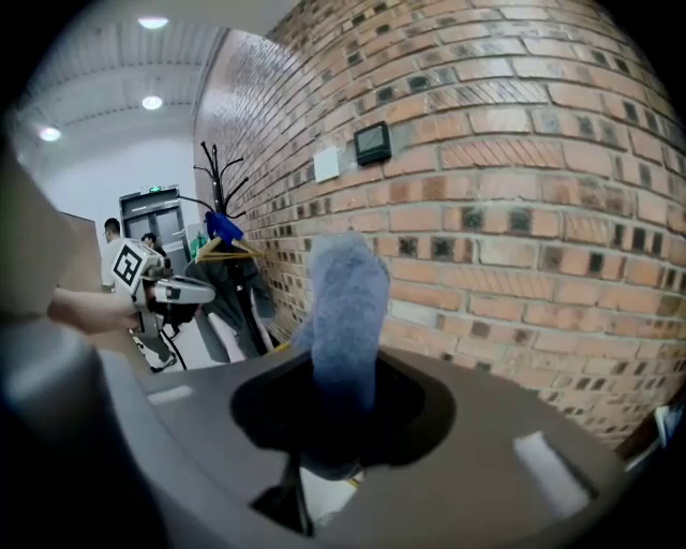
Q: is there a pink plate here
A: No
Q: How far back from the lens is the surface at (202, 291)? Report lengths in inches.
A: Around 8.4 inches
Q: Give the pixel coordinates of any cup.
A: The camera can't see the cup from here.
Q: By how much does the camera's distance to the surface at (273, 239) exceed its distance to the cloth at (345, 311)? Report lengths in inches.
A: Around 26.8 inches
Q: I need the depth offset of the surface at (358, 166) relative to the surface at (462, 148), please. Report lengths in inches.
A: Around 5.8 inches
